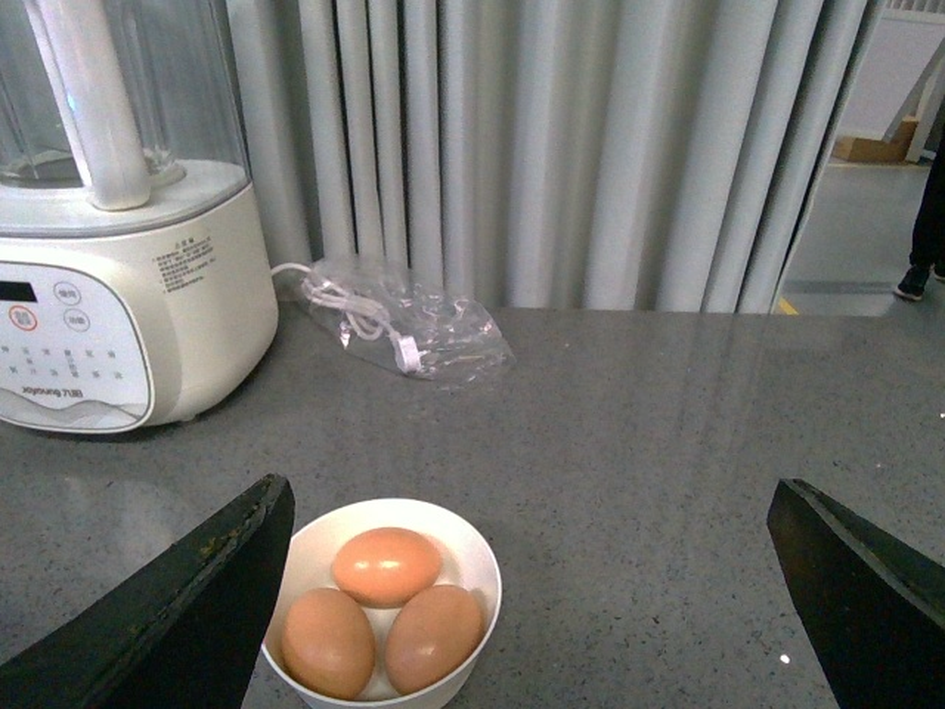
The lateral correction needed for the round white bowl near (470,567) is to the left.
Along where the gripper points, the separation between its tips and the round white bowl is 0.143 meters.
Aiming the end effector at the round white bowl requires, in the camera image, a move down.
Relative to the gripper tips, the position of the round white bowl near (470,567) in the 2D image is lower.
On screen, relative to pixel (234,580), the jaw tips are higher.
